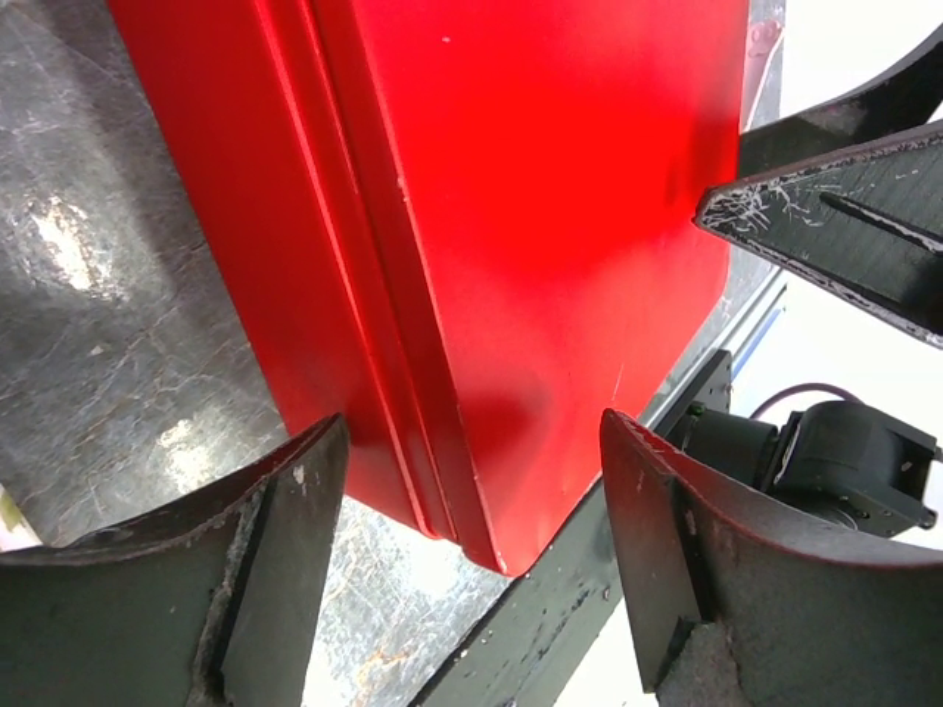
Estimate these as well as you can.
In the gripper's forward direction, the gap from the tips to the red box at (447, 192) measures 0.011 m.
